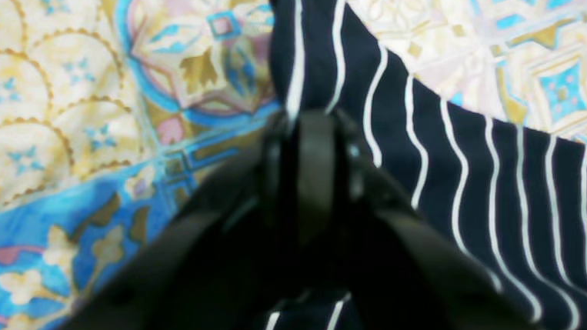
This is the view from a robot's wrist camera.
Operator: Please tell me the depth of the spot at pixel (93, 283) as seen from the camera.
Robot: It's roughly 6.7 in from the lens.
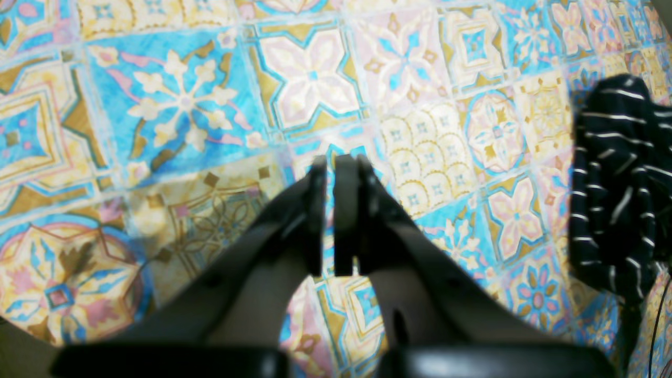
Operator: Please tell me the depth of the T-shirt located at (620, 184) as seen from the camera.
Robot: It's roughly 13.5 in from the lens.
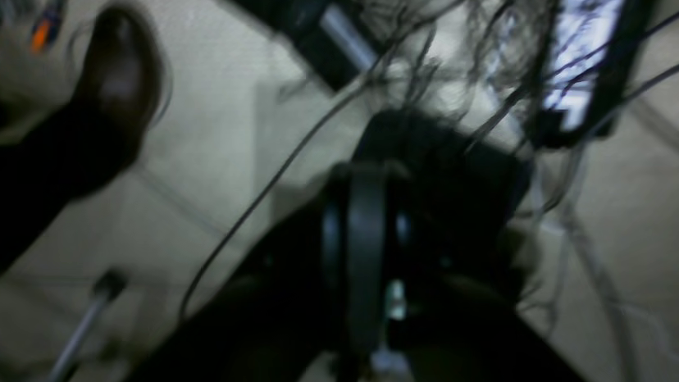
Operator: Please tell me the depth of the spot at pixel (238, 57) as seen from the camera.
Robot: It's roughly 27.3 in from the lens.
